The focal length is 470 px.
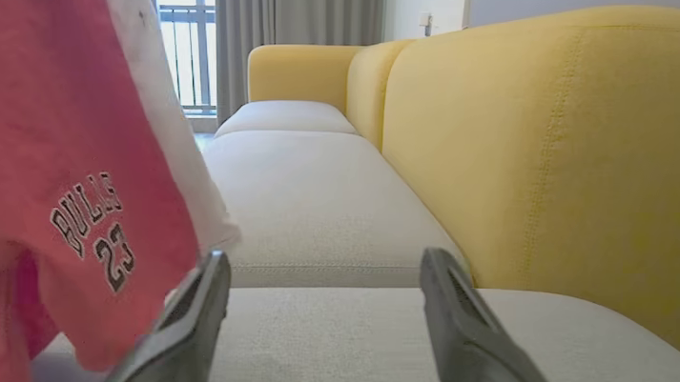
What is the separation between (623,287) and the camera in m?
0.63

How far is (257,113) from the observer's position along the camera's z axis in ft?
6.85

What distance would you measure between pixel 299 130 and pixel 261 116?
16.09 inches

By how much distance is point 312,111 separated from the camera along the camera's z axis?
2192 mm

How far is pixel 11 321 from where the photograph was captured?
24.1 cm

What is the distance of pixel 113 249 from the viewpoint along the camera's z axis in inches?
9.67

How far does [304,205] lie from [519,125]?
0.35m

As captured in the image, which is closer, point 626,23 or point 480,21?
point 626,23

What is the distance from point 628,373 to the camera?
0.37m

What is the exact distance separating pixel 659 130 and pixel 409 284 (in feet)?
1.17

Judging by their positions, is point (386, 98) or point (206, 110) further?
point (206, 110)

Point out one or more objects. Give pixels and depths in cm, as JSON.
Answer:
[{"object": "yellow backrest", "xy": [565, 132], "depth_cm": 58.6}]

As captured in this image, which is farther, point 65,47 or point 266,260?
point 266,260

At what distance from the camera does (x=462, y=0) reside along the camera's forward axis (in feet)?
6.04

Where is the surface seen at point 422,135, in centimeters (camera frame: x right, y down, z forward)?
(19.0, -12.6, 110.5)

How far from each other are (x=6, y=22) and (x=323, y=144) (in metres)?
1.18

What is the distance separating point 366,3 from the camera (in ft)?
12.10

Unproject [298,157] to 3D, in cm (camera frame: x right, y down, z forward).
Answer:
(-10.2, -8.2, 116.6)
